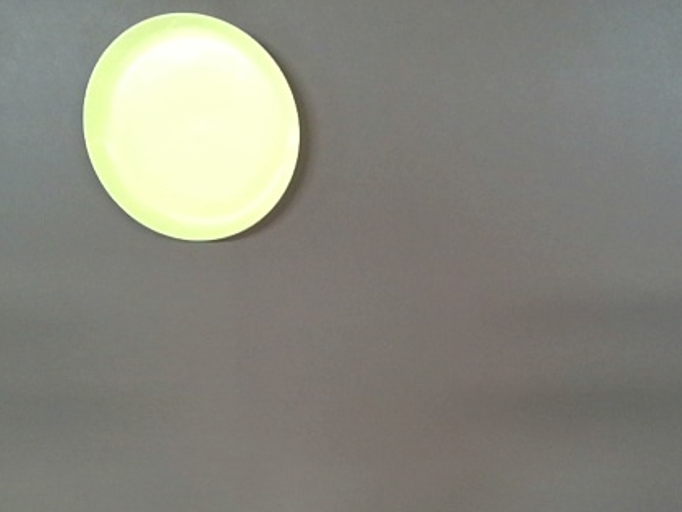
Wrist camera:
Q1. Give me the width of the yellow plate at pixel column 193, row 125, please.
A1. Approx. 19 centimeters.

